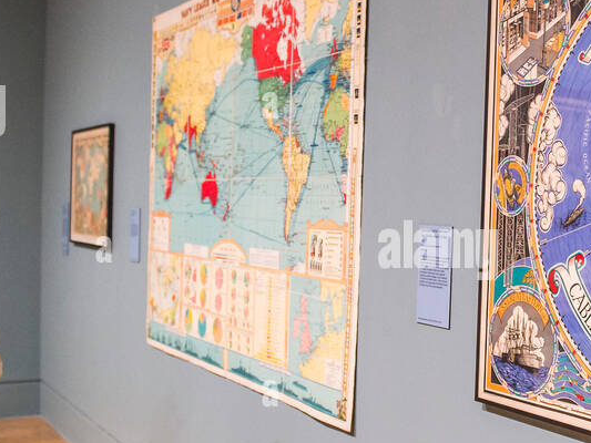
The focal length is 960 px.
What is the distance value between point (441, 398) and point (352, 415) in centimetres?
49

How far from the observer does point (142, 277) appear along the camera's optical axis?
15.6 ft

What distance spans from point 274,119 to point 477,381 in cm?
144

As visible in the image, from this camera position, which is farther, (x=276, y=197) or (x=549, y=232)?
(x=276, y=197)

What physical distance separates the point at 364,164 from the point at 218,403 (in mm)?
1430

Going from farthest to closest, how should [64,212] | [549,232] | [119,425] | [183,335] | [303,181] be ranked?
[64,212] > [119,425] > [183,335] > [303,181] > [549,232]

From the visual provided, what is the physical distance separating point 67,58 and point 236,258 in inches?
123

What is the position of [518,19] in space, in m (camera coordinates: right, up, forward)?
(0.50, 0.45, 2.15)

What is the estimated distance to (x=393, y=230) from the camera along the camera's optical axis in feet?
8.75

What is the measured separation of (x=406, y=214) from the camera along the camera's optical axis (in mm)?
2602

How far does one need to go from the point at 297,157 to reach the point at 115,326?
2315 mm

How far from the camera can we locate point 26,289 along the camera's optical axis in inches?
267

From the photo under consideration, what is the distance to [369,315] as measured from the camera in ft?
9.09

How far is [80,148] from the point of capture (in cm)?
584

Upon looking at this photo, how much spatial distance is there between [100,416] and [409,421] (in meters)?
3.19

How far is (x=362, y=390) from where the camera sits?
9.18 ft

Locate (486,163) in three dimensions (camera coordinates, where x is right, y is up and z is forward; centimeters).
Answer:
(45, 14, 224)

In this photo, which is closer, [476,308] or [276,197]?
[476,308]

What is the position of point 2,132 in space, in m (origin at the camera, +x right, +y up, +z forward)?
(-1.90, 0.57, 6.79)

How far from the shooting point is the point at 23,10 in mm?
6823

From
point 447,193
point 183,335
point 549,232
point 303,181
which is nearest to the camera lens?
point 549,232

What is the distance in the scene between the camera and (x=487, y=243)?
7.30ft

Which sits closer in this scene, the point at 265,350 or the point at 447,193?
the point at 447,193
